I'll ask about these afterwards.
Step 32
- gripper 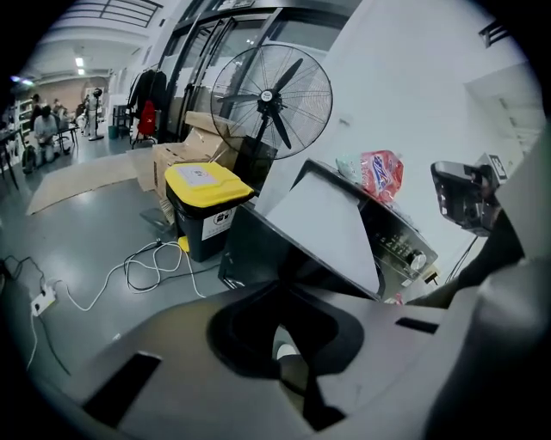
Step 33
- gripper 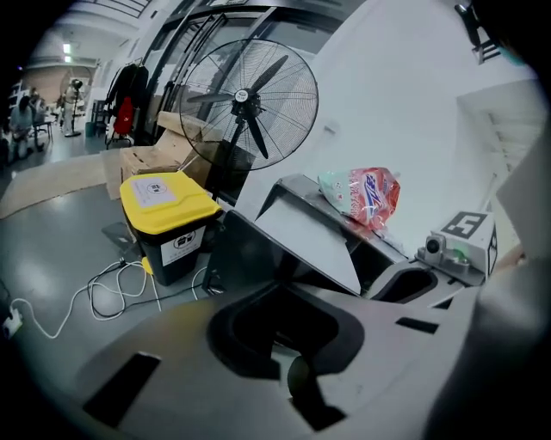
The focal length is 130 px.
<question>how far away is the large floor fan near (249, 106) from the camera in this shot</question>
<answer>57.6 centimetres.</answer>
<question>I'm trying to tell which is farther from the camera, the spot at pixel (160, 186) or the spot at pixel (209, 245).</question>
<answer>The spot at pixel (209, 245).</answer>
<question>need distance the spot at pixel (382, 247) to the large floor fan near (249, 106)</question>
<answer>87.2 centimetres.</answer>
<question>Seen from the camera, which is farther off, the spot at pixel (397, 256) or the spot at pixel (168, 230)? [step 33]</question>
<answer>The spot at pixel (168, 230).</answer>
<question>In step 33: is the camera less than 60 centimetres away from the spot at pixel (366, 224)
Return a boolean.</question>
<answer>True</answer>
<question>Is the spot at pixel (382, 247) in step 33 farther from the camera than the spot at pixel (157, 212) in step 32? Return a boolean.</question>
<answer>False</answer>
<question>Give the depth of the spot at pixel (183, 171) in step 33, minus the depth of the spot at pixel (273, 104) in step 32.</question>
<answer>21.5 centimetres.</answer>
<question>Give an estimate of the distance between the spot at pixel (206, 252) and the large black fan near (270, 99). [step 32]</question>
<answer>102.8 centimetres.</answer>
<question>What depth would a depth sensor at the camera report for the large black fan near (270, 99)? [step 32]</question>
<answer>59.0 centimetres.</answer>
